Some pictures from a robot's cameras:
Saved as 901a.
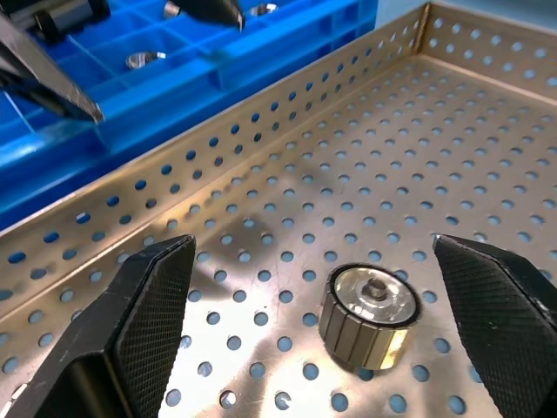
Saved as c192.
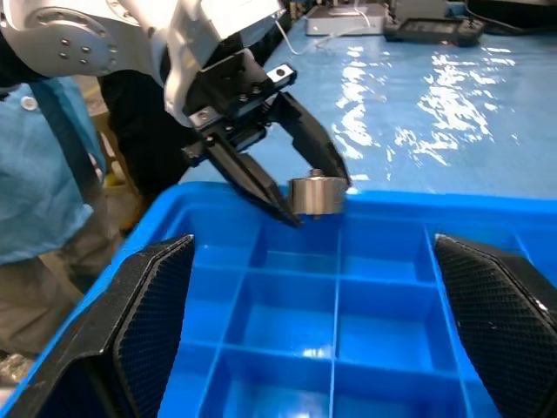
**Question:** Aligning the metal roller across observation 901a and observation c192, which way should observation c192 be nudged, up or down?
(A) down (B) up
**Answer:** A

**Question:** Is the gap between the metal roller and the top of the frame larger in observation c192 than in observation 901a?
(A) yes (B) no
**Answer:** B

